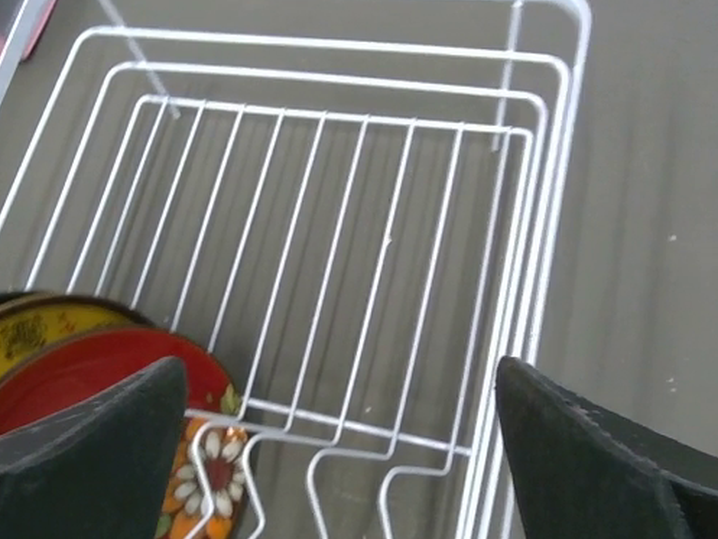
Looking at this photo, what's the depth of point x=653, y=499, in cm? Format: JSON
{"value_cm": 7.2}
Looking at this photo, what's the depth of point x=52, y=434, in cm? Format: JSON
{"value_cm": 9.0}
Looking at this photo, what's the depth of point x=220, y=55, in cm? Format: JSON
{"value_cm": 43.7}
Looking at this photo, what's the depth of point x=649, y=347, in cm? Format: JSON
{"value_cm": 31.6}
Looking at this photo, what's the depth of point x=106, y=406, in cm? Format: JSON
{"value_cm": 10.4}
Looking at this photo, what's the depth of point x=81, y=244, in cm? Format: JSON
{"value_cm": 40.5}
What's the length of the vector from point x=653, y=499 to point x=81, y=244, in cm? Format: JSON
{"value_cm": 41.3}
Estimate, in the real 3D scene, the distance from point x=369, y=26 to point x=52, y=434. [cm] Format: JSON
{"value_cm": 39.2}
